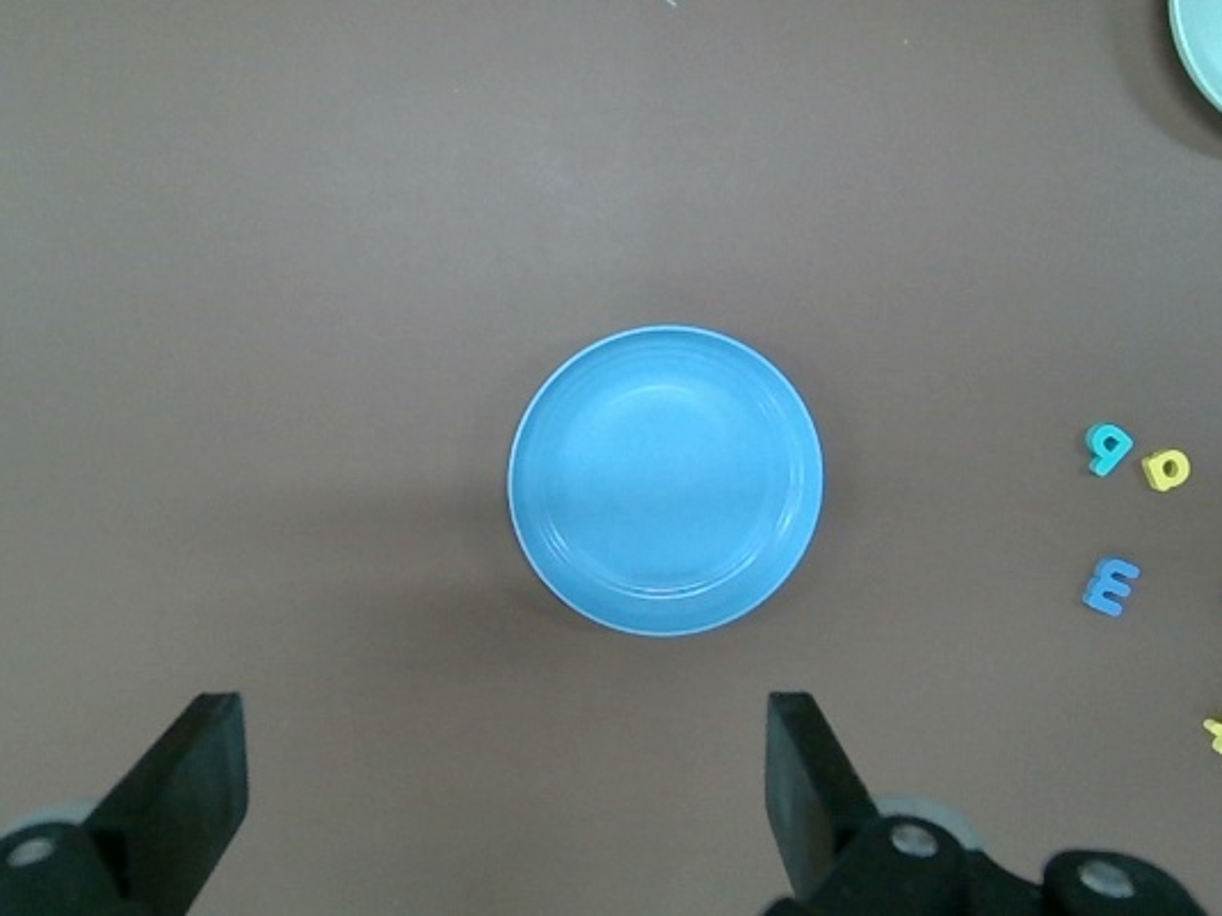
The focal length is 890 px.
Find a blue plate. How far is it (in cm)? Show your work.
Position in the image: (665, 448)
Edges: (508, 480), (821, 480)
Size in the image = 821 − 508 = 313 px
True size ≈ 19.6 cm
Depth = focal length × true size / size in the image = 890 × 19.6 / 313 = 55.7 cm
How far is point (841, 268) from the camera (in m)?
0.567
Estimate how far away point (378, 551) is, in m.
0.577
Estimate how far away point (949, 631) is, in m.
0.588
